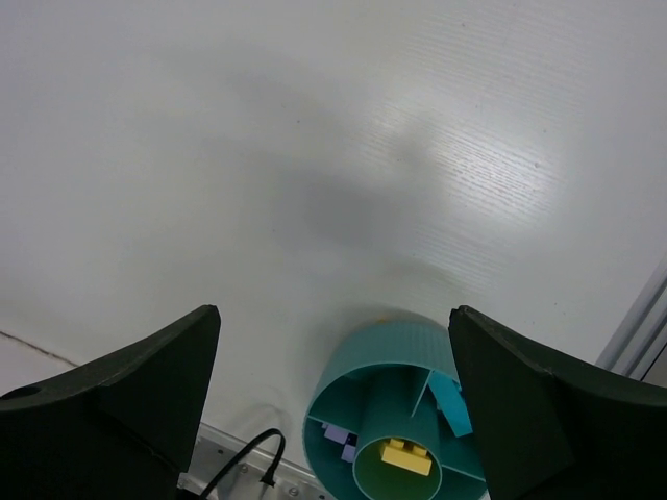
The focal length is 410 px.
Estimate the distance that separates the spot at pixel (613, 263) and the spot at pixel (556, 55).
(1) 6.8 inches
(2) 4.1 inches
(1)
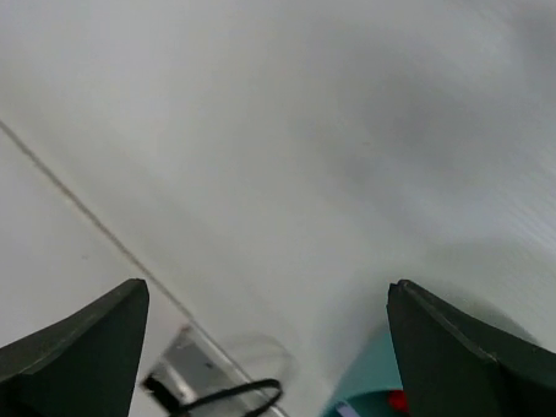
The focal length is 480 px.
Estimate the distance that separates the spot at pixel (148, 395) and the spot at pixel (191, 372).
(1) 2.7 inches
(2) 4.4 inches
(2)
